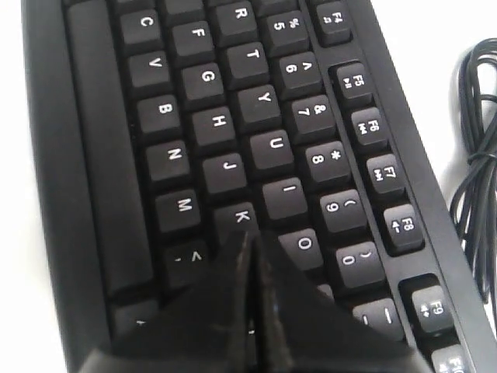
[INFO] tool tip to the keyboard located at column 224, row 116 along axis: 0.043 metres
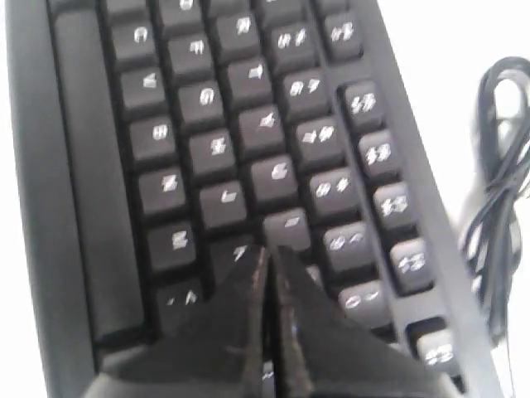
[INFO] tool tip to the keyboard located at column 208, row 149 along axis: 0.038 metres
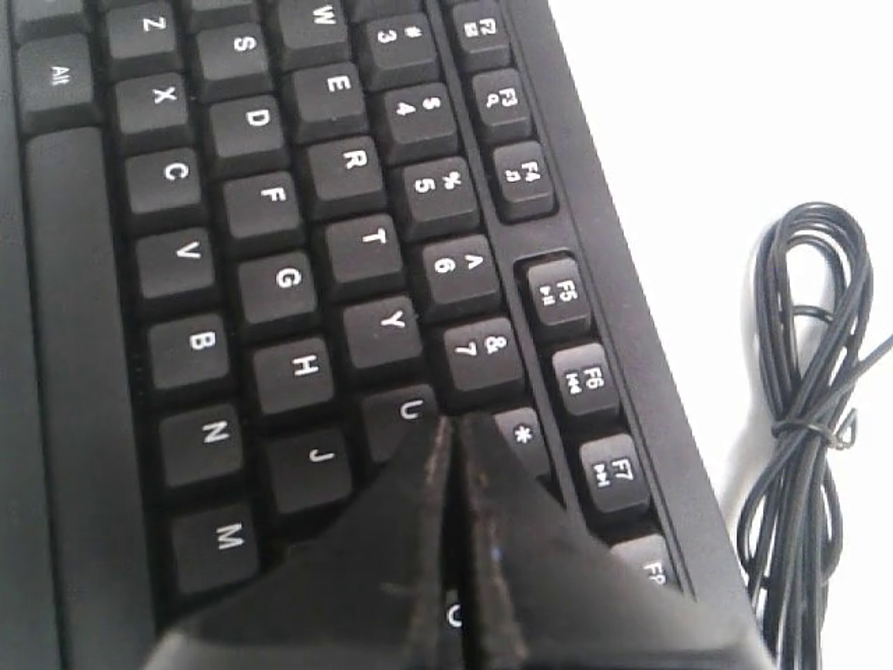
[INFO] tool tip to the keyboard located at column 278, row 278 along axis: 0.036 metres
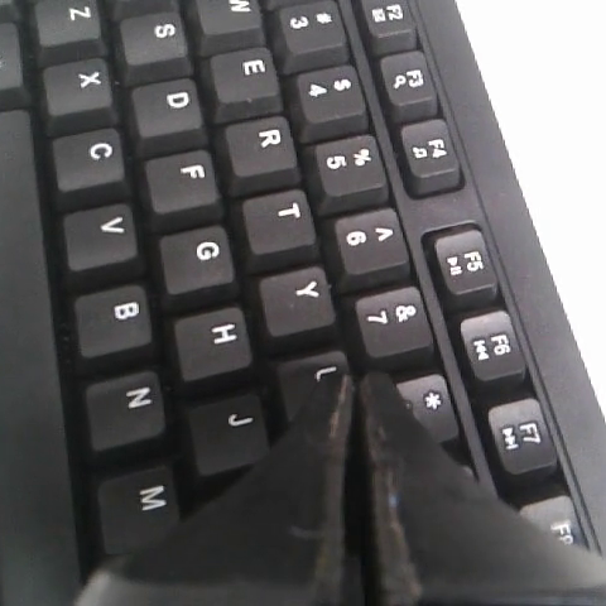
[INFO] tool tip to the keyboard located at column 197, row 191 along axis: 0.038 metres
